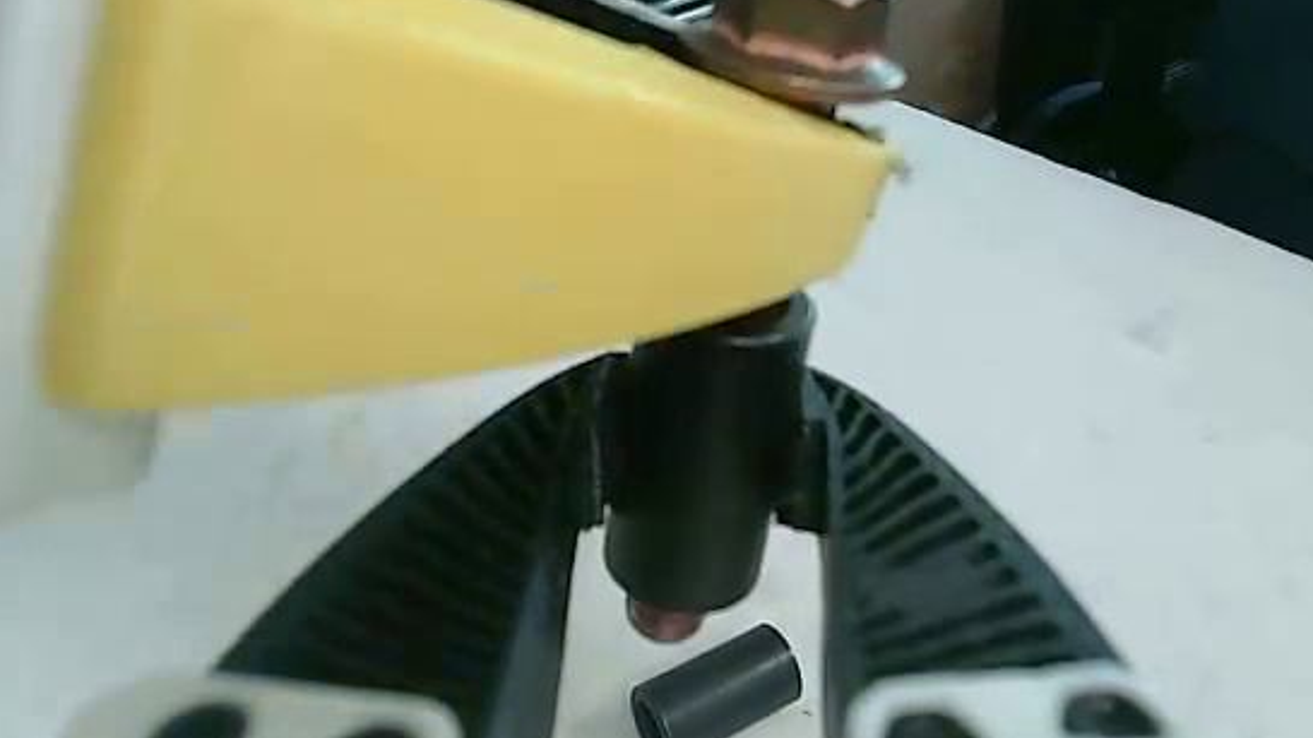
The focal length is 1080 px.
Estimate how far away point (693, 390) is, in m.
0.115
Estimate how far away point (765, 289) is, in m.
0.095
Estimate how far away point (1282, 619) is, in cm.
28.0
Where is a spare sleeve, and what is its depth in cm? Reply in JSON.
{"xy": [717, 693], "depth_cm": 23.4}
